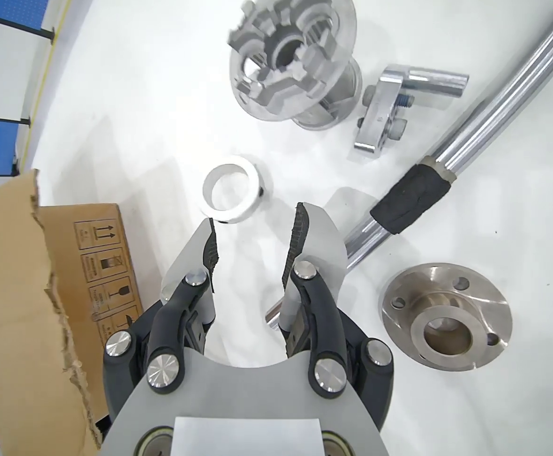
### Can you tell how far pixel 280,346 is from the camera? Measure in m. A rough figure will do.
0.17 m

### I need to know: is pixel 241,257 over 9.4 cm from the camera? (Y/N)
Y

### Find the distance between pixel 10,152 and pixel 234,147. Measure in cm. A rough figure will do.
482 cm

